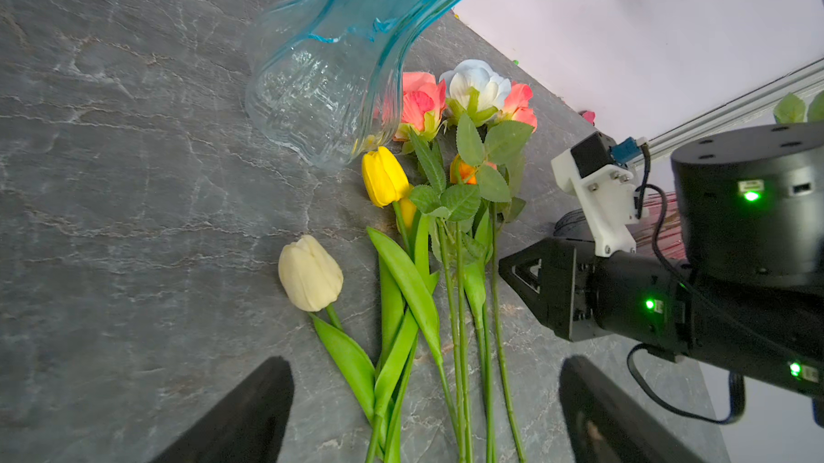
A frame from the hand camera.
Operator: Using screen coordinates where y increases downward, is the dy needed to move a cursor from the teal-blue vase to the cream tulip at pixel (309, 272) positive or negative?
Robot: Positive.
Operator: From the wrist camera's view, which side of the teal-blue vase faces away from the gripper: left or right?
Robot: Left.
